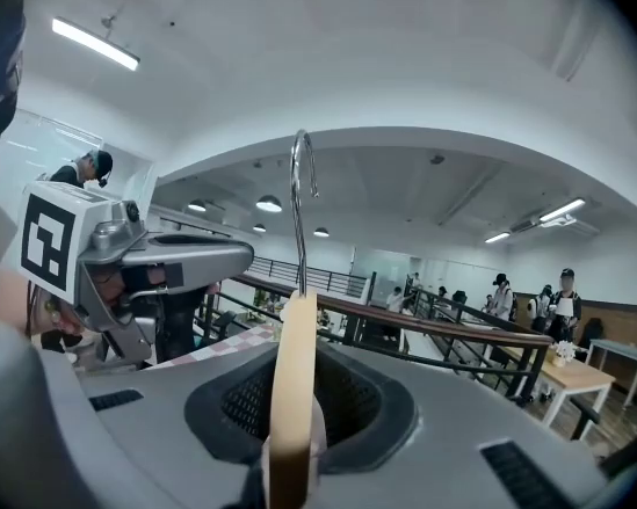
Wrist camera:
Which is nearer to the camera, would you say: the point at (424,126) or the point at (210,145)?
the point at (424,126)
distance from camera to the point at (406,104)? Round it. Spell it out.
three feet
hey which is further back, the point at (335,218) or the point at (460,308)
the point at (335,218)
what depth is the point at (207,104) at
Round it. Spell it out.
six feet
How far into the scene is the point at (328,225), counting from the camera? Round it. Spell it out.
twenty-one feet
